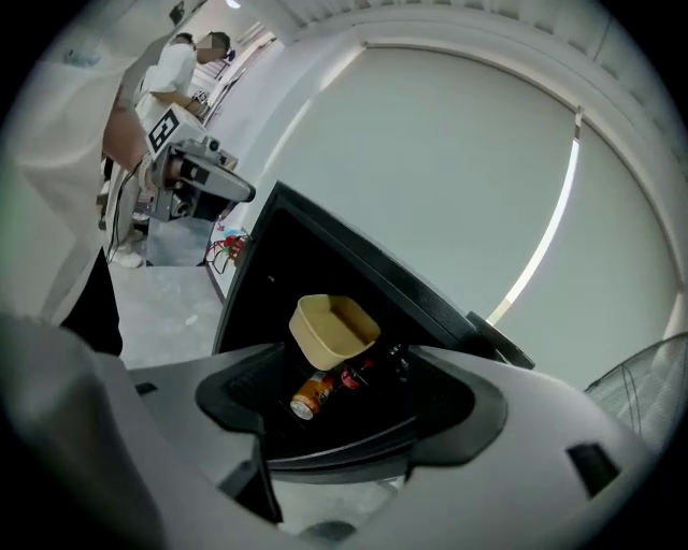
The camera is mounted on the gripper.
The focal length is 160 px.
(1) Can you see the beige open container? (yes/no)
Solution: Yes
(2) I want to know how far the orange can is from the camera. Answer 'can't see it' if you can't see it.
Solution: Around 28.8 centimeters
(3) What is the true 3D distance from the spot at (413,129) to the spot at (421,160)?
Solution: Around 21.9 centimeters
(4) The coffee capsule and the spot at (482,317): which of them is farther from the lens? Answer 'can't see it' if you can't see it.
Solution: can't see it
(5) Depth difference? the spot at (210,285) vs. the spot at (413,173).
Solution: Around 43.5 centimeters
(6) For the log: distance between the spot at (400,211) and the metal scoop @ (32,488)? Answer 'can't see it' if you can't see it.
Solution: can't see it
